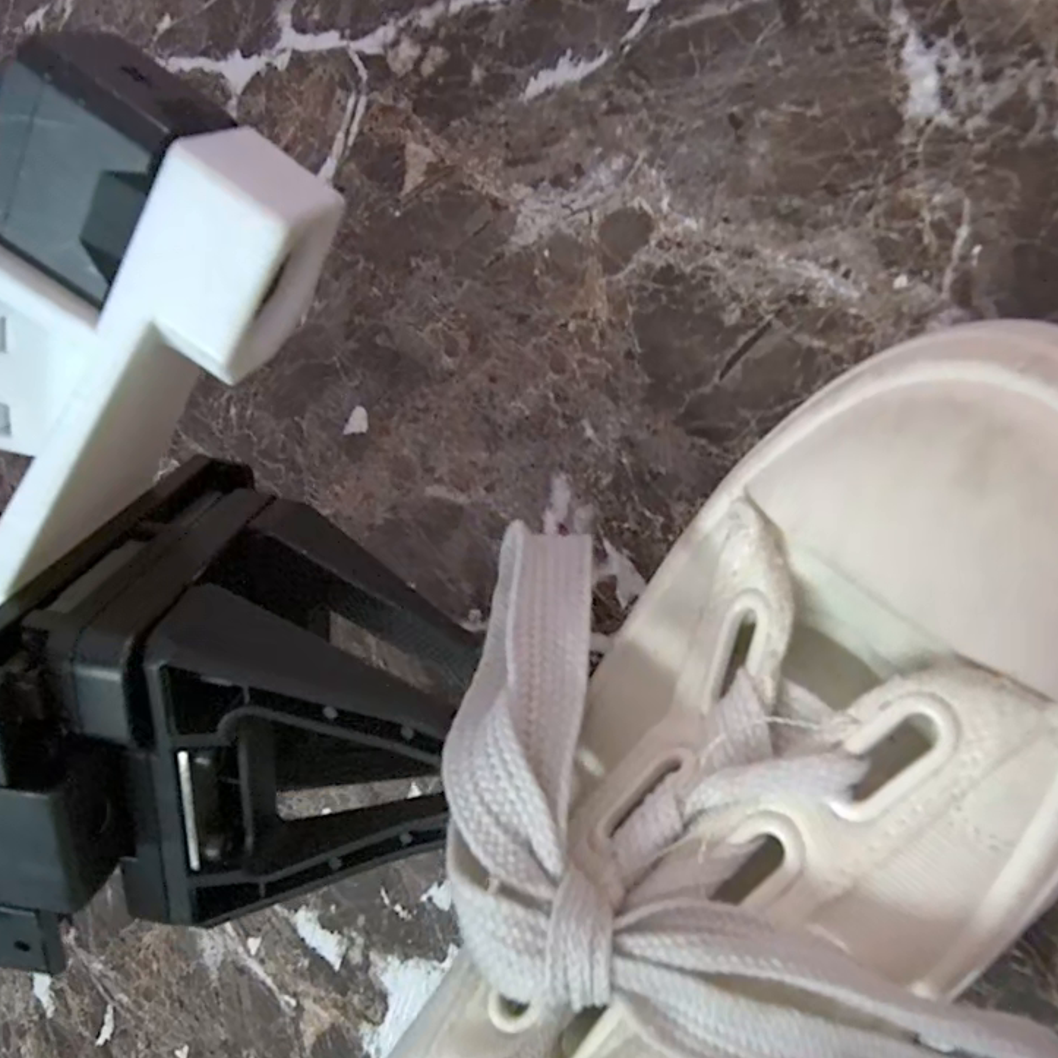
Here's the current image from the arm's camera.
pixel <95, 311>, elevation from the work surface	12 cm
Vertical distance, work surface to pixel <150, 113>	13 cm
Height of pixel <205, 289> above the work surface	12 cm
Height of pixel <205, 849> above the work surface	9 cm
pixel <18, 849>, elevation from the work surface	12 cm
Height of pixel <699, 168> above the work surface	0 cm
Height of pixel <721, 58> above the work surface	0 cm
